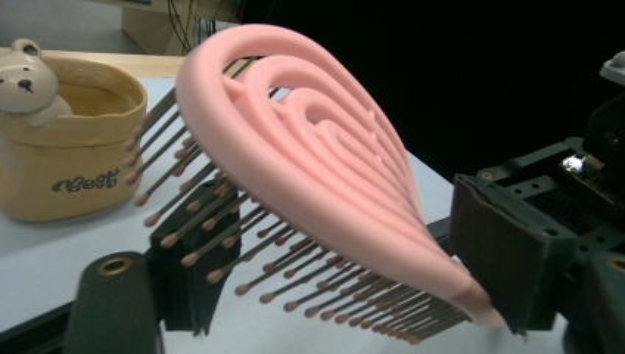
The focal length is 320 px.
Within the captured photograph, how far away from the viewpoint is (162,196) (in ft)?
0.81

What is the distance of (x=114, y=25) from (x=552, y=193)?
2228mm

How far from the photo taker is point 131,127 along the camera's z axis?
19.1 centimetres

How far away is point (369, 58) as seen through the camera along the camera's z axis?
3.993 ft

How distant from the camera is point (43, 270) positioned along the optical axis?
17.5 cm

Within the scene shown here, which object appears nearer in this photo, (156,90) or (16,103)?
(16,103)

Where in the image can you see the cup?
(83, 180)

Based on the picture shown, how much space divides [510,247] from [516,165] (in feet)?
0.40

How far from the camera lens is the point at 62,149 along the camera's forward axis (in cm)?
16.8

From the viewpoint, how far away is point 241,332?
7.56 inches

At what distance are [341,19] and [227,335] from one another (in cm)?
128.9

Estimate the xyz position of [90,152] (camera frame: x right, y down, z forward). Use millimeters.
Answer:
(-125, -14, 179)

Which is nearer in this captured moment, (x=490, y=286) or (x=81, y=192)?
(x=490, y=286)

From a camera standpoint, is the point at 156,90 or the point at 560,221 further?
the point at 156,90

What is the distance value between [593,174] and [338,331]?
0.568 ft

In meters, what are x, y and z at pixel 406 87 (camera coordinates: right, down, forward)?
(0.337, -0.324, 1.157)

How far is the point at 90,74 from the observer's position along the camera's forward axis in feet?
0.68

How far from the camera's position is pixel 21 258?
17.5cm
